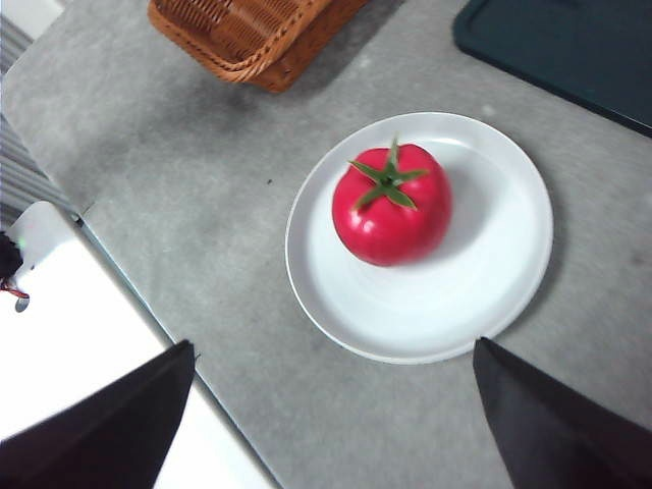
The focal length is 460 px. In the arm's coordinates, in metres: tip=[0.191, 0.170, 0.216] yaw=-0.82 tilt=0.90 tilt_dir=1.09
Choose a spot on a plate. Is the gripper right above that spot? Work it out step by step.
Plate: pixel (422, 311)
Spot straight below the gripper: (456, 422)
Error right in the image ≈ -0.013 m
Error up in the image ≈ 0.070 m
Image right, in the arm's axes = (cos(yaw), sin(yaw)) = (cos(-0.82), sin(-0.82)) = (0.682, -0.731)
Image up, in the arm's axes = (-sin(yaw), cos(yaw)) = (0.731, 0.682)
Move = error right · image right + error up · image up = -0.013 · (0.682, -0.731) + 0.070 · (0.731, 0.682) = (0.042, 0.057) m
Goal = tip + move = (0.191, 0.170) + (0.042, 0.057) = (0.233, 0.227) m
Distance to move = √(0.042² + 0.057²) = 0.071 m
Lined up (within 0.02 m)? 0.071 ≥ 0.02, so no
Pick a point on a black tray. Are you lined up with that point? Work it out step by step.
Black tray: pixel (585, 50)
Spot straight below the gripper: (456, 422)
Error right in the image ≈ 0.123 m
Error up in the image ≈ 0.246 m
Image right, in the arm's axes = (cos(yaw), sin(yaw)) = (cos(-0.82), sin(-0.82)) = (0.682, -0.731)
Image up, in the arm's axes = (-sin(yaw), cos(yaw)) = (0.731, 0.682)
Move = error right · image right + error up · image up = 0.123 · (0.682, -0.731) + 0.246 · (0.731, 0.682) = (0.264, 0.078) m
Goal = tip + move = (0.191, 0.170) + (0.264, 0.078) = (0.455, 0.248) m
Distance to move = √(0.264² + 0.078²) = 0.275 m
Lined up (within 0.02 m)? 0.275 ≥ 0.02, so no
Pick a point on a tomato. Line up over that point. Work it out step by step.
Tomato: pixel (392, 198)
Spot straight below the gripper: (456, 422)
Error right in the image ≈ -0.011 m
Error up in the image ≈ 0.120 m
Image right, in the arm's axes = (cos(yaw), sin(yaw)) = (cos(-0.82), sin(-0.82)) = (0.682, -0.731)
Image up, in the arm's axes = (-sin(yaw), cos(yaw)) = (0.731, 0.682)
Move = error right · image right + error up · image up = -0.011 · (0.682, -0.731) + 0.120 · (0.731, 0.682) = (0.080, 0.090) m
Goal = tip + move = (0.191, 0.170) + (0.080, 0.090) = (0.271, 0.260) m
Distance to move = √(0.080² + 0.090²) = 0.120 m
Lined up already (within 0.02 m)? 0.120 ≥ 0.02, so no
